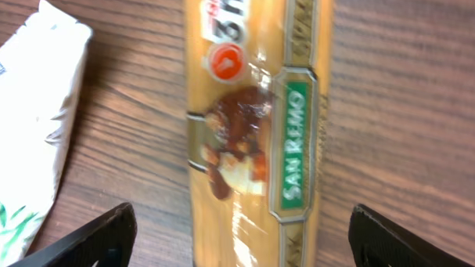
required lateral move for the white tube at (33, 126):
left
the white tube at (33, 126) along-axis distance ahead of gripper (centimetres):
4.7
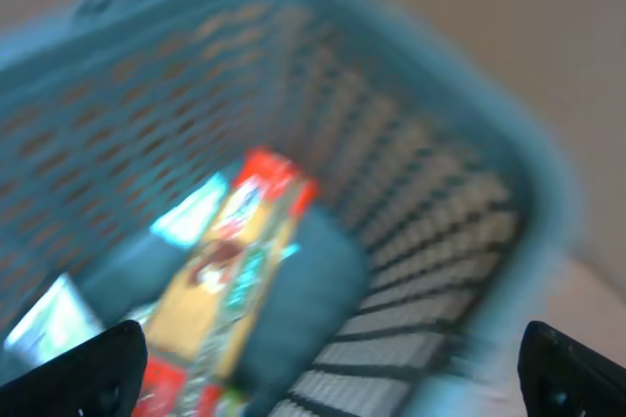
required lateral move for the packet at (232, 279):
left
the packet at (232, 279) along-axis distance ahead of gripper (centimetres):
24.4
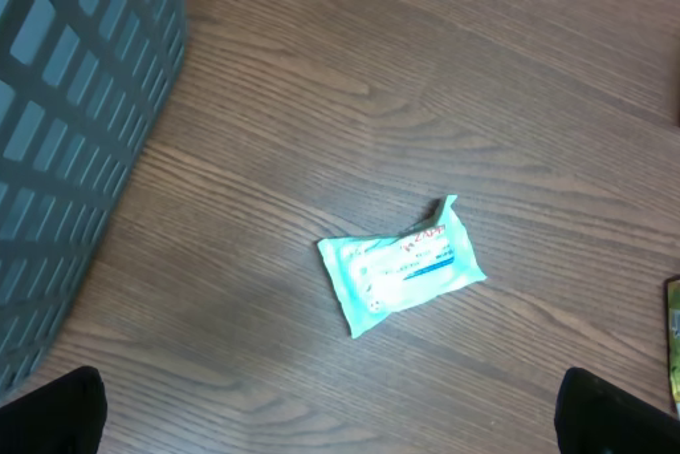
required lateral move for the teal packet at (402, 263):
right
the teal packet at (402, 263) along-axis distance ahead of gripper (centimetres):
23.5
